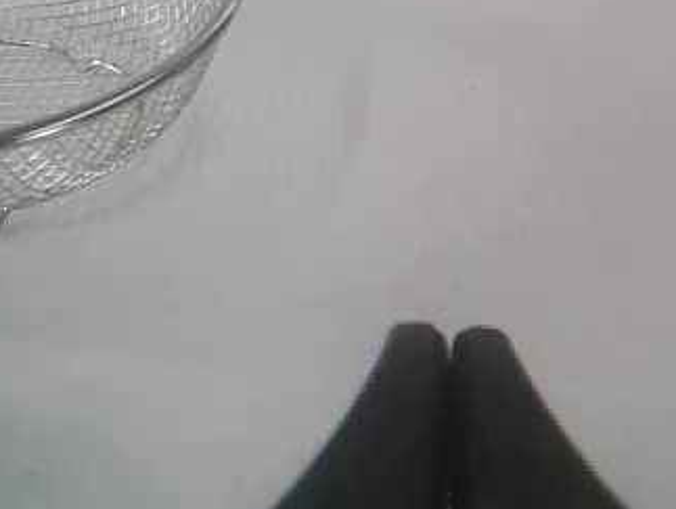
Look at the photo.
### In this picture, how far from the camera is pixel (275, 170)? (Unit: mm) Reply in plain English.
Pixel (275, 170) lies at roughly 390 mm from the camera.

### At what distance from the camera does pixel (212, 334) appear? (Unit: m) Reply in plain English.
Pixel (212, 334) sits 0.332 m from the camera.

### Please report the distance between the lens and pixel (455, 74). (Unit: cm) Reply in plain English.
The distance between the lens and pixel (455, 74) is 42.7 cm.

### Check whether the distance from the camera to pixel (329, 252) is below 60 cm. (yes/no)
Yes.

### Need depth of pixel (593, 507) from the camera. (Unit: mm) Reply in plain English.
Relative to the camera, pixel (593, 507) sits at a depth of 81 mm.

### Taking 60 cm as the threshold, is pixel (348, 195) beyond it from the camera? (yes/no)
No.

